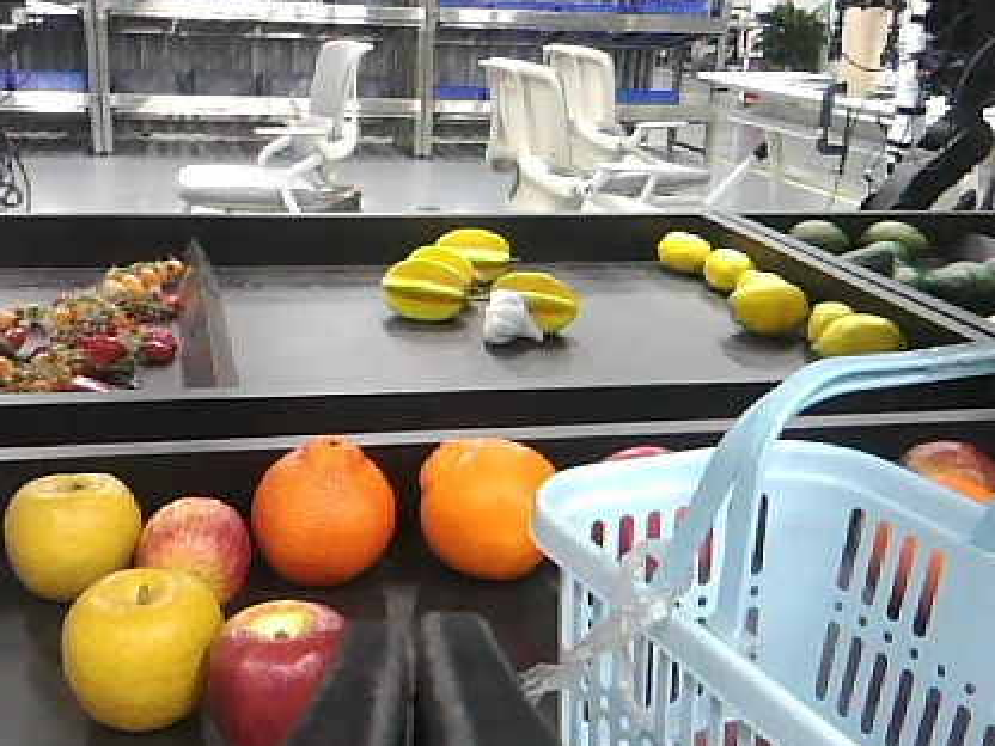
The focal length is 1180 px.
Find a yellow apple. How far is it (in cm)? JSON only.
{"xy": [70, 524], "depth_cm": 71.1}
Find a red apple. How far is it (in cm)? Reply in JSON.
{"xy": [278, 649], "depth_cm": 57.0}
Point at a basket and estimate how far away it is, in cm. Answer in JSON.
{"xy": [900, 720], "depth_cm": 59.7}
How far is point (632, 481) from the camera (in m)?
0.561
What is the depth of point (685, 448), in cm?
87.8
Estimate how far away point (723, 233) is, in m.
1.617
